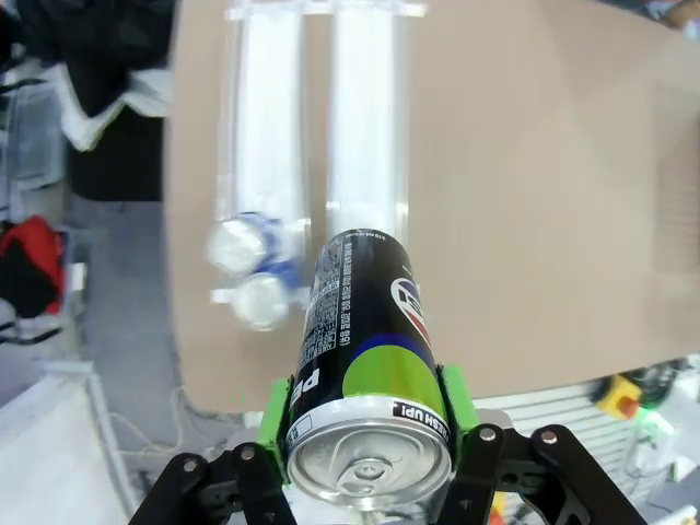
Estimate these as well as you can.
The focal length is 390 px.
Tell me the distance from the viewpoint to point (447,447). I need it in millimeters. Leave out the unit.
=> 105
Could you check which is nearer to the camera, point (391,290) or point (101,220)?
=> point (391,290)
Work out how far point (469,193) is from the camera's viewpoint. I need it in millimeters. Leave out the unit.
=> 467
